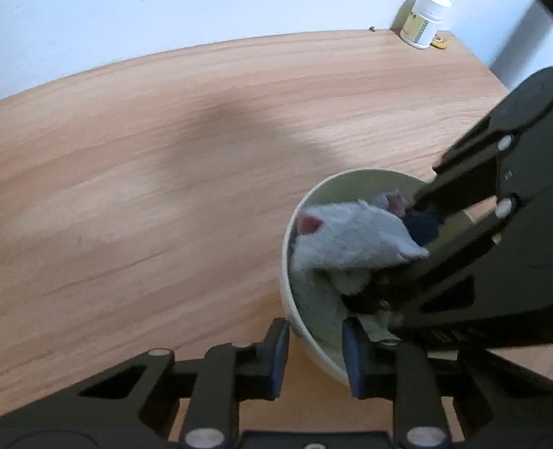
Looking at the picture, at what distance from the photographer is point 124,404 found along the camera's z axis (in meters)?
0.067

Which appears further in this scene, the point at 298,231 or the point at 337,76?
the point at 337,76

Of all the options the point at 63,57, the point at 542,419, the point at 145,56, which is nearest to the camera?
the point at 542,419

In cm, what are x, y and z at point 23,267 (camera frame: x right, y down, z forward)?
(-16.1, 2.5, 20.0)

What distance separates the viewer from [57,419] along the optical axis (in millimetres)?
57

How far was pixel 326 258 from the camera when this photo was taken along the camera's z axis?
0.149 m

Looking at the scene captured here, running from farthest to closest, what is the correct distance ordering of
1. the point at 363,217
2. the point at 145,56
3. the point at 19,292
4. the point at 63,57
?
the point at 145,56
the point at 63,57
the point at 19,292
the point at 363,217

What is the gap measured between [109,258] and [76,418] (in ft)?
0.558

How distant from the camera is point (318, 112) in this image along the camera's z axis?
12.29 inches

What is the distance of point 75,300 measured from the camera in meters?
0.199

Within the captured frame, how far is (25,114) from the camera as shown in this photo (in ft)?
0.844

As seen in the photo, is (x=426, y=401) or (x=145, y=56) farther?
(x=145, y=56)

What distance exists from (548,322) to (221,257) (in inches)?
7.40

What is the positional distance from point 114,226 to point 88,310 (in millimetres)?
56

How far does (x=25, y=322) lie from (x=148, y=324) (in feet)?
0.261

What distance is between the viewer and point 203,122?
0.283 m

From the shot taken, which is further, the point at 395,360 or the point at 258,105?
the point at 258,105

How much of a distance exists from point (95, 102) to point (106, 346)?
0.636 ft

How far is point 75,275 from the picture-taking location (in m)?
0.206

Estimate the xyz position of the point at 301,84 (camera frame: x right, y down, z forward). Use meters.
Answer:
(0.021, -0.127, 0.328)

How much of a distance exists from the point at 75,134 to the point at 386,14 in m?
0.368

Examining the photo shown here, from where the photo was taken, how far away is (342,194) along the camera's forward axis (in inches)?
7.18

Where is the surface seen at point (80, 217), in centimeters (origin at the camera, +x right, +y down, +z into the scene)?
(-12.9, -0.5, 22.5)
